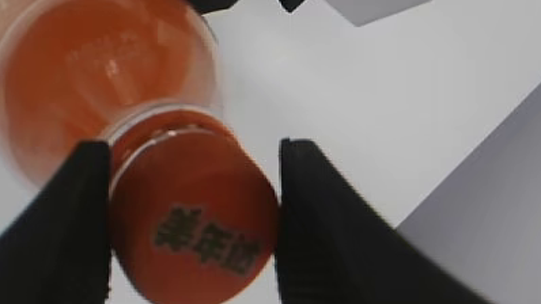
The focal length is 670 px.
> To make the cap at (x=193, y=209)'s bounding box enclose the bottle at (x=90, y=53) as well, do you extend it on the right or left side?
left
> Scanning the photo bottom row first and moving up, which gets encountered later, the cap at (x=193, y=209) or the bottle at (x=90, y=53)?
the bottle
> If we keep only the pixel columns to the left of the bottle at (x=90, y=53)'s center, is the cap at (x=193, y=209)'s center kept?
no
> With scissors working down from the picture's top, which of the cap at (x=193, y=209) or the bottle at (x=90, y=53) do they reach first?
the bottle
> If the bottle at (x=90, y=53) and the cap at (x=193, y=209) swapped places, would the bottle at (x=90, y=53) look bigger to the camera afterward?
yes
